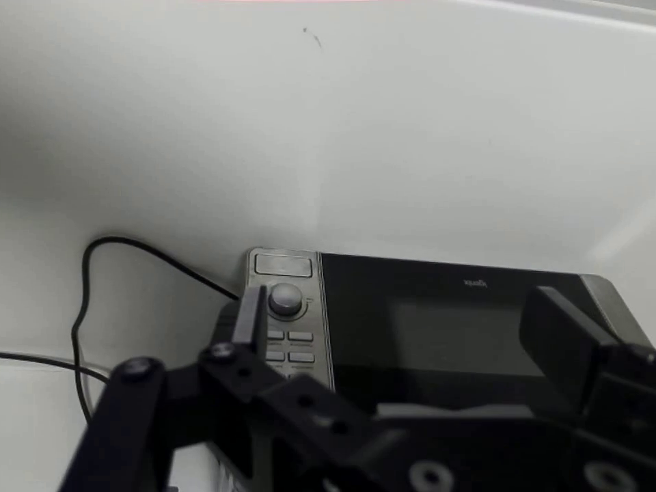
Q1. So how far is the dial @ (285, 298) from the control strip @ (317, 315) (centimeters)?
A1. 3.6cm

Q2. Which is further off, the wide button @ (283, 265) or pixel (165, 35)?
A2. The wide button @ (283, 265)

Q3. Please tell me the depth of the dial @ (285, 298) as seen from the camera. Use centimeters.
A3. 44.4cm

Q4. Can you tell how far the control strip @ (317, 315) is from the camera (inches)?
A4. 17.9in

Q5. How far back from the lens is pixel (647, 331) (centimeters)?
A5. 72.4cm

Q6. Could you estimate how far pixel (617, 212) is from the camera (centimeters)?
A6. 53.0cm

